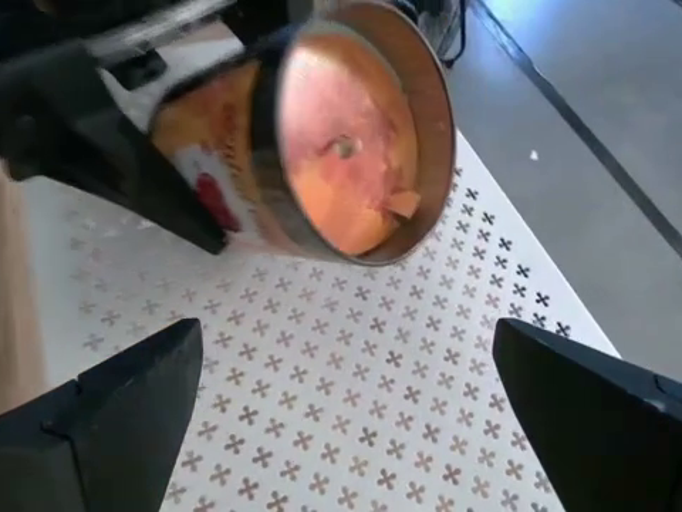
sensor-to-point (331, 290) distance - 8.1 inches
point (135, 458) observed depth - 2.8 inches
front-most of point (145, 445), point (299, 37) - Point (145, 445)
camera depth of point (262, 280) - 7.9 inches
